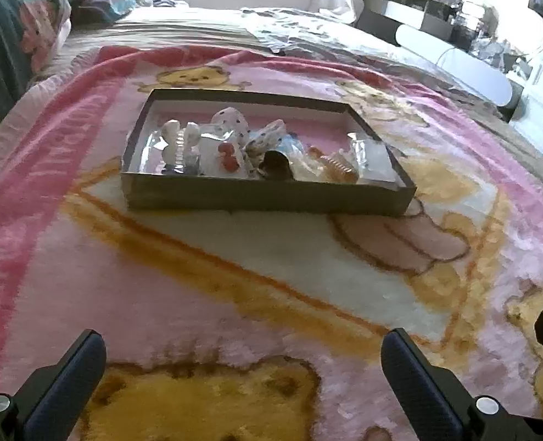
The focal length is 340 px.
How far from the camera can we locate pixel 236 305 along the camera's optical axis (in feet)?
0.782

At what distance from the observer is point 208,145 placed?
337 millimetres

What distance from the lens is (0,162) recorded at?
31.9 centimetres

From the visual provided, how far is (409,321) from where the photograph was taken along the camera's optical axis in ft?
0.827

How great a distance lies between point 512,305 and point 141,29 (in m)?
1.207

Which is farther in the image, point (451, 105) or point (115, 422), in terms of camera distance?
point (451, 105)

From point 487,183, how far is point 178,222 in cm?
49.4

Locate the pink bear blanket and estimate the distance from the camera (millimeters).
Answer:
(242, 309), 236 millimeters

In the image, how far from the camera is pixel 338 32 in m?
1.350

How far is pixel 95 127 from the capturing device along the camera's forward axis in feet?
1.337

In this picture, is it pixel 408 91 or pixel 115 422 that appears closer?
pixel 115 422

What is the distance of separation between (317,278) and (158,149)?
0.240 metres

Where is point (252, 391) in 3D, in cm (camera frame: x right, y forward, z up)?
(-1.0, 18.8, -10.4)

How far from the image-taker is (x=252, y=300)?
0.803ft

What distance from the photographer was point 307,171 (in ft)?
1.066

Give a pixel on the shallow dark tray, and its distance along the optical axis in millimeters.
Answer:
(270, 205), 323 millimeters

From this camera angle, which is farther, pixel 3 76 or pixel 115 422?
pixel 3 76

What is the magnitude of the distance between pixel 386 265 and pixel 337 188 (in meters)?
0.087

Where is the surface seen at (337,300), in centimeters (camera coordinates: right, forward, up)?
(5.3, 25.8, -6.2)
